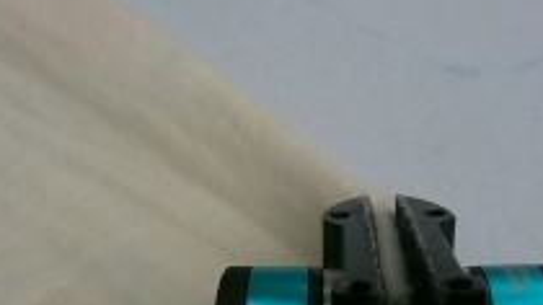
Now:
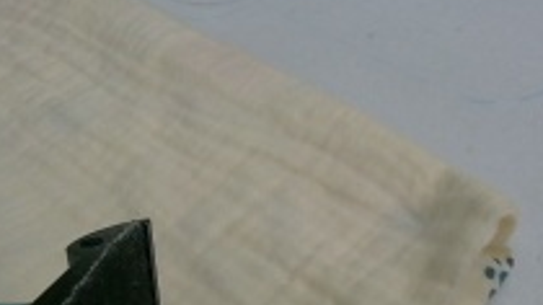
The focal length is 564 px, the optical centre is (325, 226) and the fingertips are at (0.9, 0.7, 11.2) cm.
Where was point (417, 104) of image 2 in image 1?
[367, 74]
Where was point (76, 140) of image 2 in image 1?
out of view
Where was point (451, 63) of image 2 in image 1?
[421, 8]
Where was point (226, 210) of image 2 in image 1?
[41, 271]
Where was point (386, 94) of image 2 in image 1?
[322, 57]
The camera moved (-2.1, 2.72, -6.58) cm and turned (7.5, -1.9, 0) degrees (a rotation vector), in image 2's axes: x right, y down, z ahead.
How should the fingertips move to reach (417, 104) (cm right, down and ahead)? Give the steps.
In image 1: (367, 74)
Lens distortion: small
Without the rotation = (367, 74) rotated by (-7.5, 1.9, 0) degrees = (385, 151)
Shift in y = 151 − 104 = 47 px
Pixels from centre = 151 − 226 = -75 px
Depth = (focal length × move down − pixels from centre × move ahead) / shift = (564 × 2.72 − (-75) × (-6.58)) / 47 = (1534.08 − 493.5) / 47 = 1040.58 / 47 = 22.1 cm
Right of the camera = (x − centre x) × depth / focal length = (417 − 325) × 22.1 / 564 = 3.6 cm
Down from the camera = (y − centre y) × depth / focal length = (104 − 226) × 22.1 / 564 = -4.8 cm
From the fingertips = (right, down, depth) − fingertips = (3.6, -4.8, 22.1) − (0.9, 0.7, 11.2) = (2.7, -5.5, 10.9) cm
Between the fingers? no
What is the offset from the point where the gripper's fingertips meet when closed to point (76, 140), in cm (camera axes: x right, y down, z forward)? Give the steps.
In image 1: out of view, so can't triangulate
Estimated depth ≈ 19.1 cm
Right of the camera = (x − centre x) × depth / focal length = (76 − 325) × 19.1 / 564 = -8.4 cm
Down from the camera = (y − centre y) × depth / focal length = (140 − 226) × 19.1 / 564 = -2.9 cm
From the fingertips = (right, down, depth) − fingertips = (-8.4, -2.9, 19.1) − (0.9, 0.7, 11.2) = (-9.3, -3.6, 7.9) cm
Between the fingers? no
